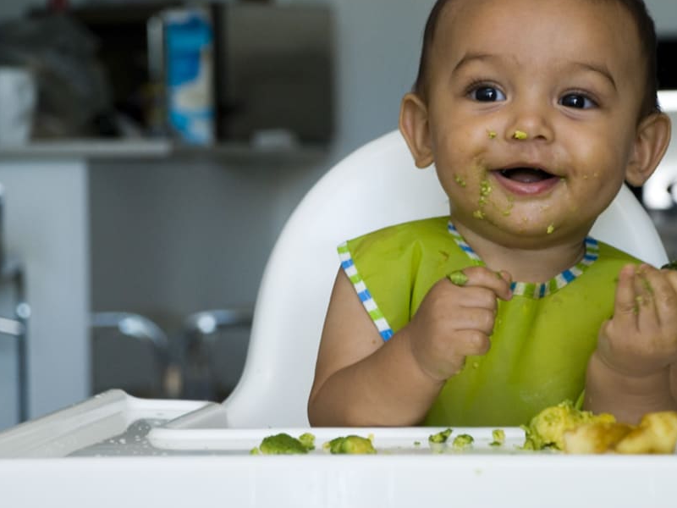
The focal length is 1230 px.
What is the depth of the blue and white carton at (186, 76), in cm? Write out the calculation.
Endpoints: (187, 9), (190, 143)
Actual span ~ 37.8 cm
Span in the image = sqrt((190 - 187)**2 + (143 - 9)**2) = 134 px
Distance = focal length * actual span / span in the image = 1230 * 37.8 / 134 = 347.0 cm
